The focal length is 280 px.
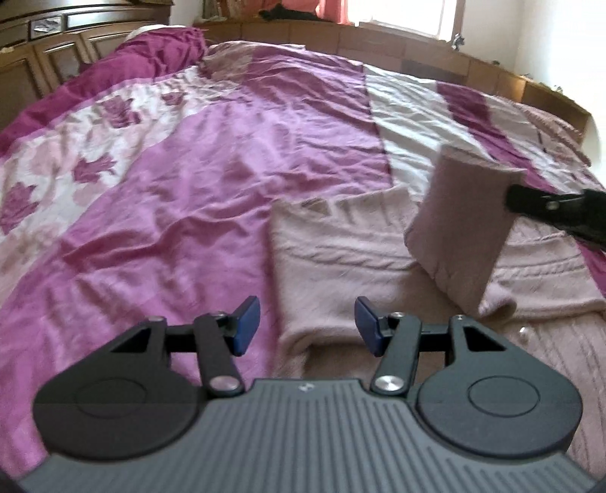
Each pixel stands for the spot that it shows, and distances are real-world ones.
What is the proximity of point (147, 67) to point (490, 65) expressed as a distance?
2546 millimetres

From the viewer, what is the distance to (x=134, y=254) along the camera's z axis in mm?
255

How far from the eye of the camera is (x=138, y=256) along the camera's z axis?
0.254m

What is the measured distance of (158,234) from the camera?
28.0 centimetres

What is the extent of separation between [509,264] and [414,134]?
41.3 centimetres

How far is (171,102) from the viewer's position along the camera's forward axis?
0.671 m

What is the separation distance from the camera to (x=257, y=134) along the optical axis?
0.486 m

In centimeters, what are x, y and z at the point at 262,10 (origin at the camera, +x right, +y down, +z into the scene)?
(-36.8, -181.9, 174.7)

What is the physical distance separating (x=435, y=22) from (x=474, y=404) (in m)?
3.179

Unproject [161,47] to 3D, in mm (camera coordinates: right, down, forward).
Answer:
(-530, -677, 759)

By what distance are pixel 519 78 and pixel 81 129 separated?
9.046 feet

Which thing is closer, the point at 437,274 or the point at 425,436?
the point at 425,436

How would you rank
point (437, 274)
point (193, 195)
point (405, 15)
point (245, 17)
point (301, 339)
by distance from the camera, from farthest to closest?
point (405, 15)
point (245, 17)
point (193, 195)
point (437, 274)
point (301, 339)

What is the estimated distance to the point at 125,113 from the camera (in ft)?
1.711

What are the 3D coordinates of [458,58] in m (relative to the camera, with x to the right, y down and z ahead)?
(1.299, -1.502, 1.818)

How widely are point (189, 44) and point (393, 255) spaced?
1.145 m

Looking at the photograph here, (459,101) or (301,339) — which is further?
(459,101)

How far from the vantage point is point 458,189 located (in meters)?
0.191

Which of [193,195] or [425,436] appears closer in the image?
[425,436]

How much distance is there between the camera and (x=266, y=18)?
1.738 metres

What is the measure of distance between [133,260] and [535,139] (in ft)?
3.834

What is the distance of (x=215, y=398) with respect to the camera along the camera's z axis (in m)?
0.056

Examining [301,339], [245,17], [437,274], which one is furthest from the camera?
[245,17]
